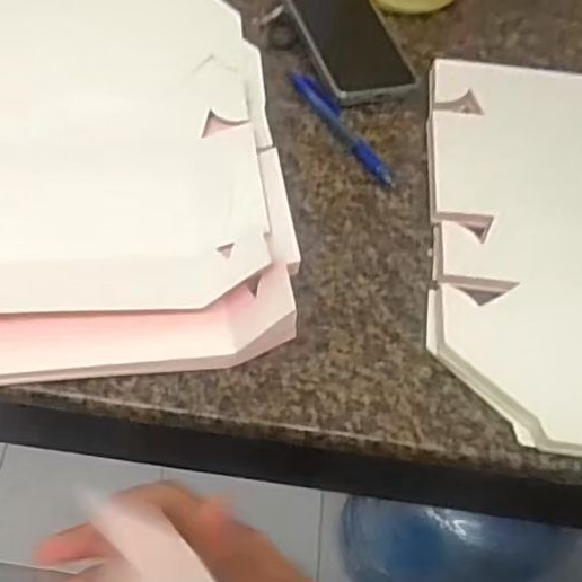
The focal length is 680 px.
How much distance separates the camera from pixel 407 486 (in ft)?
2.323

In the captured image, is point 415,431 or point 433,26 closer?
point 415,431

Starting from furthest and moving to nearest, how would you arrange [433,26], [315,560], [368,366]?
[315,560], [433,26], [368,366]

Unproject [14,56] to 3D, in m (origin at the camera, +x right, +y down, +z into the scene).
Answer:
(-0.224, -0.187, 0.560)

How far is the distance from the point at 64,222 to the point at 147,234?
60 millimetres

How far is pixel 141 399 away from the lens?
43.6cm

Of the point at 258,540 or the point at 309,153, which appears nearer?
the point at 258,540

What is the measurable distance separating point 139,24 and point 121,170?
149 millimetres

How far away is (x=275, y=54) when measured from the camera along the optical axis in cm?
64.2

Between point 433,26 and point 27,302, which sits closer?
point 27,302

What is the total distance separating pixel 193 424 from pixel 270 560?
160mm

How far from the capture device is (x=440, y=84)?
0.632 m

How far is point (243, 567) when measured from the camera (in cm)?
28.7

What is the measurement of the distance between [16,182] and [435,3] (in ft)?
1.364

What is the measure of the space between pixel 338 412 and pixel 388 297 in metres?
0.102

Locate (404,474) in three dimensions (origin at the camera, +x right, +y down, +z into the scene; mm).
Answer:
(115, 189, 705)

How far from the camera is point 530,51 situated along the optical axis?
0.713m

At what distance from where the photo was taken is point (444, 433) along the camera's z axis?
0.453 meters

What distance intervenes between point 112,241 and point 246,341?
129 mm

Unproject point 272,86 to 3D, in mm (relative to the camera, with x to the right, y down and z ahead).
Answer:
(-19, -170, 625)

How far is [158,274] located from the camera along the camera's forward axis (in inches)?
18.93

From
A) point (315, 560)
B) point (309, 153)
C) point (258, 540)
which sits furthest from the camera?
point (315, 560)

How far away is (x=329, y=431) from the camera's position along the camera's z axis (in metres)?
0.445
